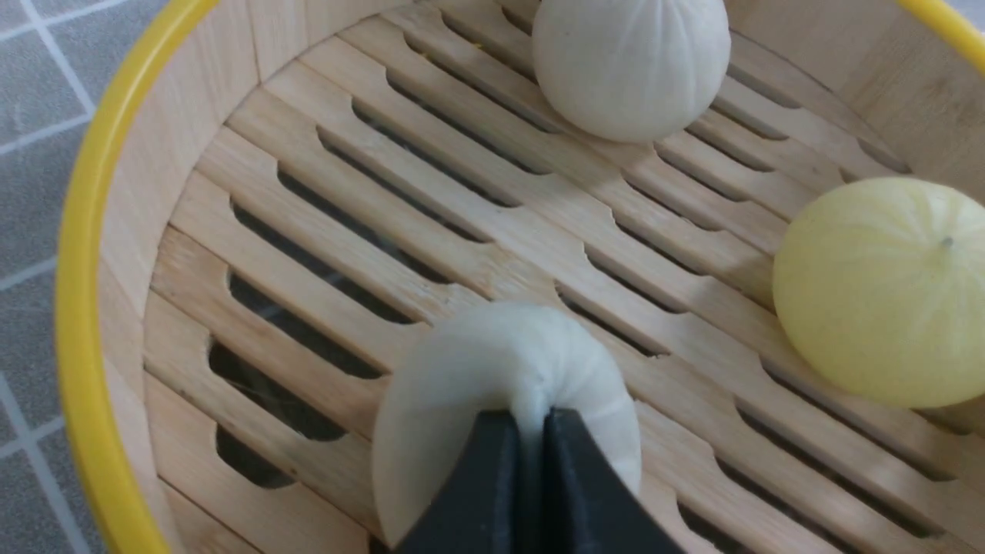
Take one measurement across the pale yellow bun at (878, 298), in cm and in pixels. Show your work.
Actual size ≈ 5.6 cm
Opposite edges: (878, 177), (878, 402)
Apparent size = 402 - 177 = 225 px
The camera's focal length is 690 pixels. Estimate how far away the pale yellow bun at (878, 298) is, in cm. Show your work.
Depth = focal length × actual size / apparent size = 690 × 5.6 / 225 = 17.2 cm
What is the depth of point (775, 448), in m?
0.168
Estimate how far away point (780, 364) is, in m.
0.179
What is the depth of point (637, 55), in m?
0.180
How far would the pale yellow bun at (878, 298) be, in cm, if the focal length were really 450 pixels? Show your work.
Depth = focal length × actual size / apparent size = 450 × 5.6 / 225 = 11.2 cm
